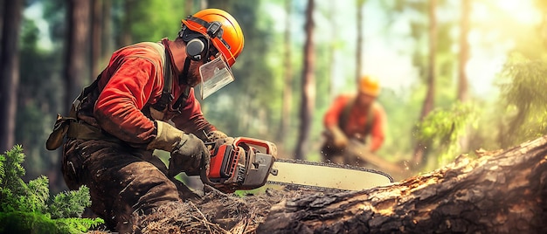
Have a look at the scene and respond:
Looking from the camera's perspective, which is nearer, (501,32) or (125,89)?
(125,89)

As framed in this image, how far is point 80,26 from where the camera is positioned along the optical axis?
1123 cm

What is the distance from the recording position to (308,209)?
2473 millimetres

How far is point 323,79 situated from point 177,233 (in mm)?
35748

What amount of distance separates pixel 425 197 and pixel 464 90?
591 inches

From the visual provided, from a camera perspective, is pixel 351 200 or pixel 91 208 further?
pixel 91 208

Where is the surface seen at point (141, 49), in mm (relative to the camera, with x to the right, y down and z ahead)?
(-758, -390, 3188)

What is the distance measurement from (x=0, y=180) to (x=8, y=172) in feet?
0.18

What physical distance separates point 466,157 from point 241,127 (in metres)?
24.5

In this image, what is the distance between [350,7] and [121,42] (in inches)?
667

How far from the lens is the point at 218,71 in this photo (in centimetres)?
342

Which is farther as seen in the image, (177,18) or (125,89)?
(177,18)

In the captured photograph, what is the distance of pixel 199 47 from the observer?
3.29m

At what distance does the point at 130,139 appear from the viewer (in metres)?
3.03

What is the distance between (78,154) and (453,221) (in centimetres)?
214

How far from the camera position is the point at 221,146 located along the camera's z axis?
3.24 m

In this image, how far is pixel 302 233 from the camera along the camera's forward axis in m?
2.40

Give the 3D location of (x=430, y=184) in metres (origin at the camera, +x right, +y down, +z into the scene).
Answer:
(0.68, 0.29, 2.40)

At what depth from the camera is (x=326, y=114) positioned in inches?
348

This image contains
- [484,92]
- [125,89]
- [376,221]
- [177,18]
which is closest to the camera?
[376,221]

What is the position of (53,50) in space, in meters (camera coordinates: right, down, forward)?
(-10.44, -3.18, 26.30)

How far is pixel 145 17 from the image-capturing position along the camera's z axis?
1786 cm

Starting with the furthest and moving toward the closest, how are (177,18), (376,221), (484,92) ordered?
(484,92)
(177,18)
(376,221)
